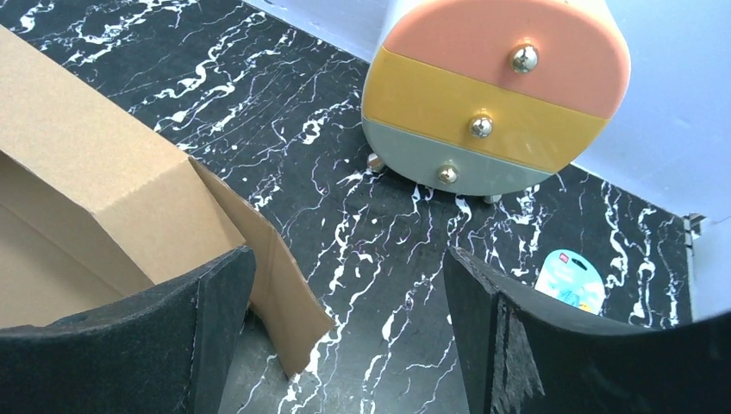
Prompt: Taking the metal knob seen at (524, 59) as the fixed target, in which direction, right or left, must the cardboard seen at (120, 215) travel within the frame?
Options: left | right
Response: right

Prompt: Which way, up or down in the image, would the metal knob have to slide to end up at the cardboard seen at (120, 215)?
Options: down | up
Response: down

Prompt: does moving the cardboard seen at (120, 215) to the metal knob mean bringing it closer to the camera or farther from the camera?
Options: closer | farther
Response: farther

